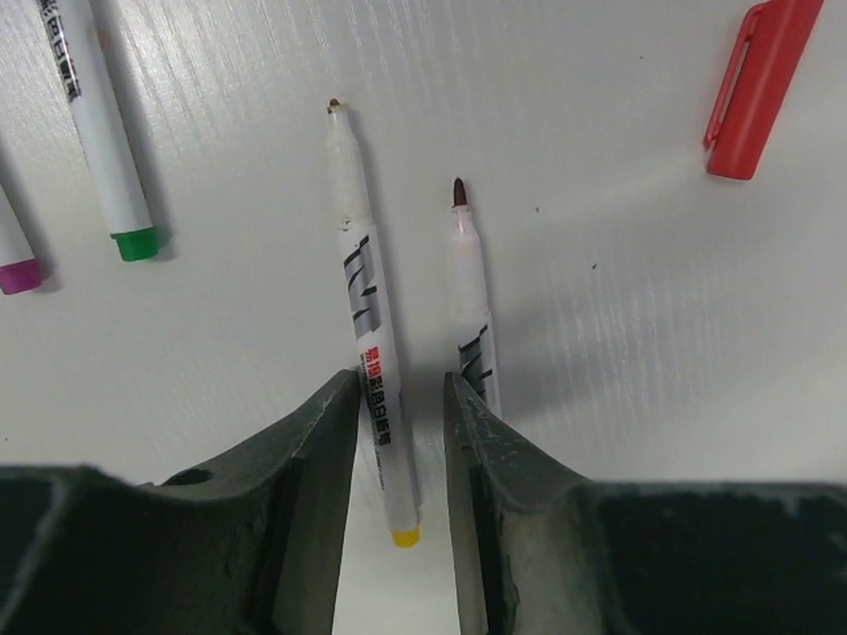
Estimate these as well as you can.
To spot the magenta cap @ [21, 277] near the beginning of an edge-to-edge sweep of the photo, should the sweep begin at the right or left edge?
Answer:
Left
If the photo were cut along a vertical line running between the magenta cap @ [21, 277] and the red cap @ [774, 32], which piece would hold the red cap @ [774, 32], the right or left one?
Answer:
Right
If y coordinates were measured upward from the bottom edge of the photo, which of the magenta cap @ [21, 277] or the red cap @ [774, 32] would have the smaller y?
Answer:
The magenta cap
